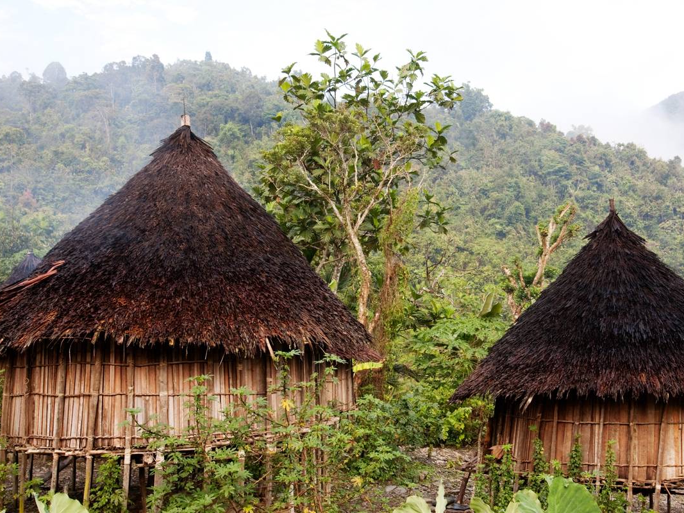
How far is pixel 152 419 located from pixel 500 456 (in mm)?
4551

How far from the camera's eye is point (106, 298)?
8.41 metres

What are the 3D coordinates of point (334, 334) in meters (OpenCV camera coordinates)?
(-0.08, 0.96, 9.17)

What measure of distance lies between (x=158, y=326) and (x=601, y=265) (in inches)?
222

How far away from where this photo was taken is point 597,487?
8.74m

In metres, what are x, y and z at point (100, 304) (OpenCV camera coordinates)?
(-2.67, 0.54, 8.35)

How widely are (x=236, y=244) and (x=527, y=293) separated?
8.07 metres

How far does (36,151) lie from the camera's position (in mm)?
38812

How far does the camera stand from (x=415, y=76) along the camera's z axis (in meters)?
13.5

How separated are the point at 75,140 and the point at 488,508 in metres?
42.1

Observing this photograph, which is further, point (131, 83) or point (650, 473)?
point (131, 83)

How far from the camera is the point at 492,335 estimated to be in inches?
559

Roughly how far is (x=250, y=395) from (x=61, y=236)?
1073 inches

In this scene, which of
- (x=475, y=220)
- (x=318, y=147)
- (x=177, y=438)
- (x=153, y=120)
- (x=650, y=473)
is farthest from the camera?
(x=153, y=120)

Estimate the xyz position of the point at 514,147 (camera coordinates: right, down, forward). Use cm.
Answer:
(924, -586, 3929)

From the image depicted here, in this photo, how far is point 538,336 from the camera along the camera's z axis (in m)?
9.47

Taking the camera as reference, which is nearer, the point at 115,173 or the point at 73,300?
the point at 73,300

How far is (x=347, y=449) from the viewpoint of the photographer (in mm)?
8758

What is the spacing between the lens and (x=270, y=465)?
7.78 meters

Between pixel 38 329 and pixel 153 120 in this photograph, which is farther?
pixel 153 120

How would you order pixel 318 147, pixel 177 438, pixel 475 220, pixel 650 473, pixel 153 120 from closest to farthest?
pixel 177 438, pixel 650 473, pixel 318 147, pixel 475 220, pixel 153 120

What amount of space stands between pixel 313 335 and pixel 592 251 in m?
4.04

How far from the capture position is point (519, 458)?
376 inches
